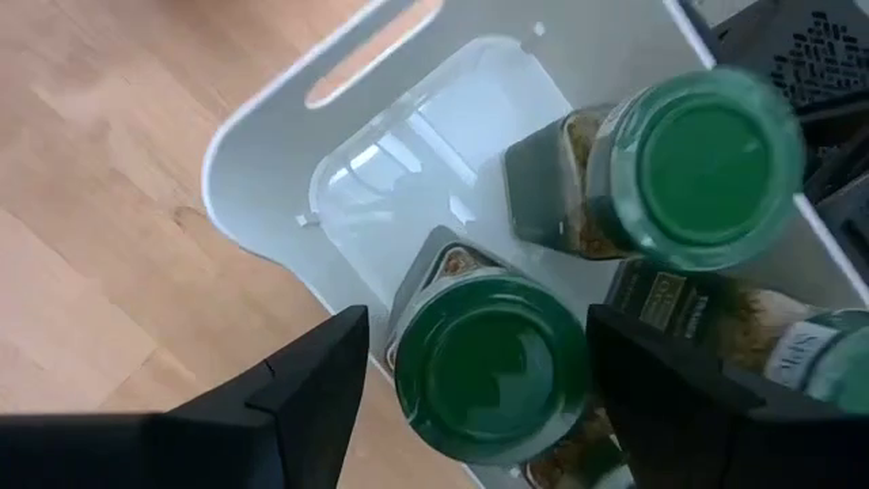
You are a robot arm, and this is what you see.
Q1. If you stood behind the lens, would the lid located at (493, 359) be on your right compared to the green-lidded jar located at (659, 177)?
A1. no

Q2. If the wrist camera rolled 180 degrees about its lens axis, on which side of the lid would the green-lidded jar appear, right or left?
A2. left

